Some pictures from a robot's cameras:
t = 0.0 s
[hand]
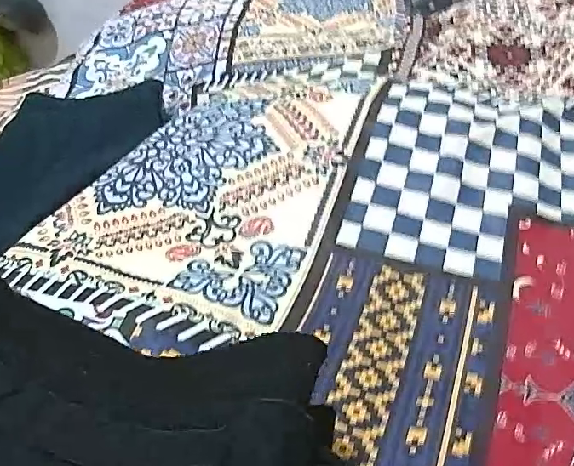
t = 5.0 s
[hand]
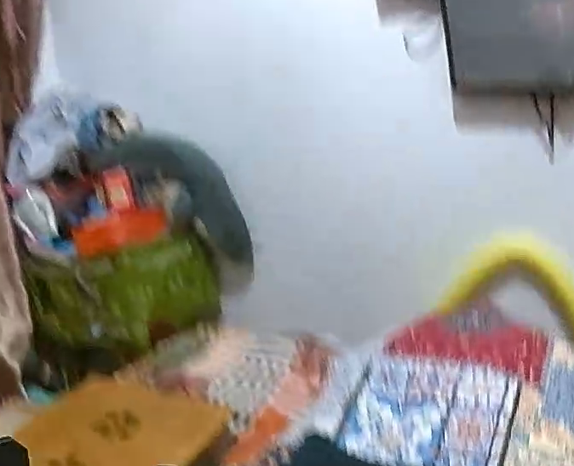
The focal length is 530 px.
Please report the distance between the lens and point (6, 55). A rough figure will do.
About 1.77 m
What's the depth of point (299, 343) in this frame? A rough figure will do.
About 1.06 m
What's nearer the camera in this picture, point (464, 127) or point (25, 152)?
Point (464, 127)
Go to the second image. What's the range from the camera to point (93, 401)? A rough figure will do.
About 0.87 m
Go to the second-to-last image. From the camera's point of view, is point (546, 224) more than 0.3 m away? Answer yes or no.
No
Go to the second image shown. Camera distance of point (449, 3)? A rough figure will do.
About 1.25 m
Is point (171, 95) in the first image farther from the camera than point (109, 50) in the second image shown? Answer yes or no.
No
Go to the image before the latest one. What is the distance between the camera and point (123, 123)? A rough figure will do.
About 0.48 m
